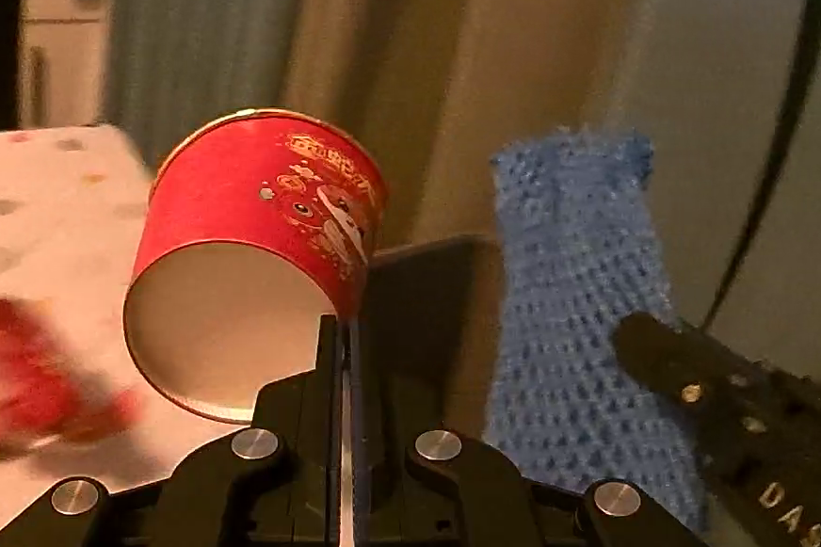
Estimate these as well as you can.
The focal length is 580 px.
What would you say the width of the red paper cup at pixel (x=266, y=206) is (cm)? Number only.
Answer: 5.5
